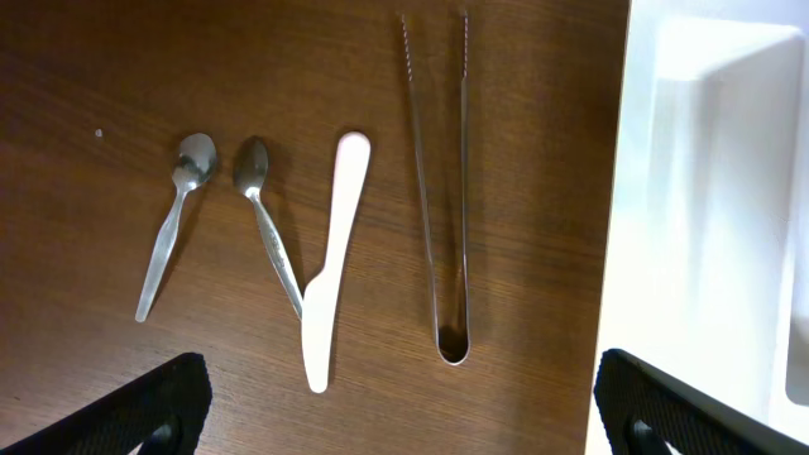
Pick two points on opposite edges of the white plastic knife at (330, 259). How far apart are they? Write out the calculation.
Actual span ≈ 16.9 cm
Edge pixels: (308, 379), (354, 133)
Apparent span = sqrt((354 - 308)^2 + (379 - 133)^2) = 250 px
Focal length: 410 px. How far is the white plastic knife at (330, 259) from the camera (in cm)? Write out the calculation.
Depth = focal length * actual span / apparent span = 410 * 16.9 / 250 = 27.7 cm
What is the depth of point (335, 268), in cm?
27.7
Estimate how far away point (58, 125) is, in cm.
29.6
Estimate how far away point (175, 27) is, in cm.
29.3
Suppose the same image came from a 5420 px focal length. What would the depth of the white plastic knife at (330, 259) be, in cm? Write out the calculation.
Depth = focal length * actual span / apparent span = 5420 * 16.9 / 250 = 366.4 cm
